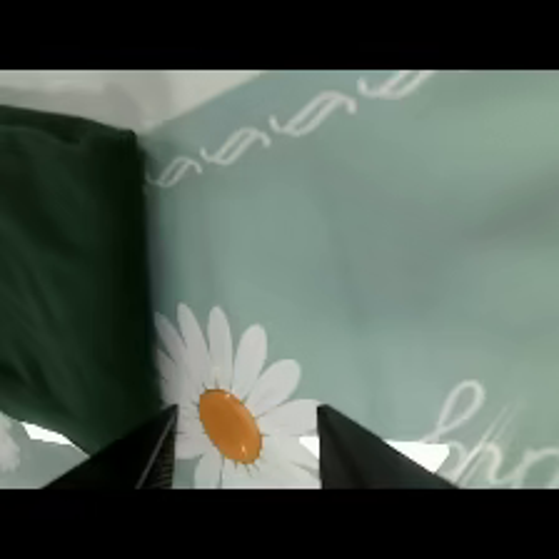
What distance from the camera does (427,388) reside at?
0.196 metres

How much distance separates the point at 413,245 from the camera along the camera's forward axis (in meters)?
0.181

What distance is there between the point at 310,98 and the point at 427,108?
0.132ft

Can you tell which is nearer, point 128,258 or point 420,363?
point 420,363

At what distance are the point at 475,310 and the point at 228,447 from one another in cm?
15.5

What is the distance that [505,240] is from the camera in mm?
162

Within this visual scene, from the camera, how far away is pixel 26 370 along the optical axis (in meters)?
0.348

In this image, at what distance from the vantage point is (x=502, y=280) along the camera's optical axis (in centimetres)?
16.6

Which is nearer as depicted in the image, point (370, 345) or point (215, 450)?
point (370, 345)

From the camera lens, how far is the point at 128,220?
0.836ft

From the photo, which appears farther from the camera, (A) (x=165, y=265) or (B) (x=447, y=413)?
(A) (x=165, y=265)

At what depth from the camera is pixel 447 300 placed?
0.180m

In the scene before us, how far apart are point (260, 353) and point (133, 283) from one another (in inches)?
2.76

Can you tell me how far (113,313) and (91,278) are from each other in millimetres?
19

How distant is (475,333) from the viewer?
6.99 inches

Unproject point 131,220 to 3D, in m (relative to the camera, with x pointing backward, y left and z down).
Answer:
(-0.256, 0.050, -0.040)

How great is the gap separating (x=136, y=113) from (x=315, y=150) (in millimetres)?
90

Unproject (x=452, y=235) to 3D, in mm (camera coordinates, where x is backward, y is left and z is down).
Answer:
(-172, -63, -22)

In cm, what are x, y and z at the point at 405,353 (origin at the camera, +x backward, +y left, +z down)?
(-19.7, -5.6, 1.5)

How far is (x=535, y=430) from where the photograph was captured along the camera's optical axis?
0.578ft

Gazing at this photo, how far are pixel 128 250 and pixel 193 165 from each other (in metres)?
0.053
